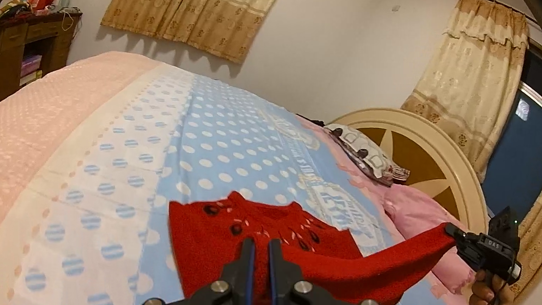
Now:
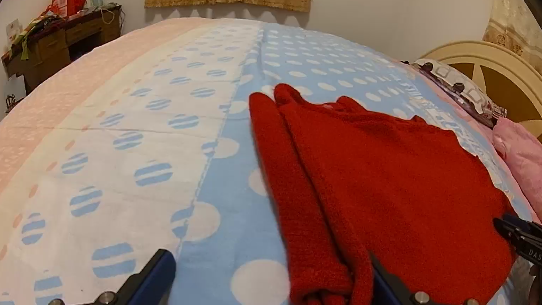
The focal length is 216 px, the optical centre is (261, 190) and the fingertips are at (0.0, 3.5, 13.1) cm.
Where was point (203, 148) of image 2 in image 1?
[139, 236]
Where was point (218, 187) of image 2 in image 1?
[150, 264]
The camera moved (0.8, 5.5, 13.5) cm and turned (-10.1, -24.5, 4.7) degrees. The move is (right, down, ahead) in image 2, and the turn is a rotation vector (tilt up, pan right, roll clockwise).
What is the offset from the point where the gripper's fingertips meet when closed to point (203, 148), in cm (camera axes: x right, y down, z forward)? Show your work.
Match in image 1: (139, 236)
Lens distortion: too large to triangulate
Depth ≈ 17.2 cm
Right of the camera ≈ -4.9 cm
Down from the camera ≈ -3.5 cm
Offset = (right, down, depth) - fingertips = (-4.9, -3.5, 17.2) - (0.0, 3.5, 13.1) = (-4.9, -7.0, 4.1) cm
Is that point where the fingertips would close? no
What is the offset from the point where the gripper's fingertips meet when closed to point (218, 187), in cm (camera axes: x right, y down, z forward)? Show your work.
Match in image 1: (150, 264)
Lens distortion: too large to triangulate
Depth ≈ 14.7 cm
Right of the camera = (x - centre x) × depth / focal length = (218 - 261) × 14.7 / 216 = -2.9 cm
Down from the camera = (y - centre y) × depth / focal length = (187 - 190) × 14.7 / 216 = -0.2 cm
Offset = (right, down, depth) - fingertips = (-2.9, -0.2, 14.7) - (0.0, 3.5, 13.1) = (-2.9, -3.7, 1.6) cm
Is that point where the fingertips would close? no
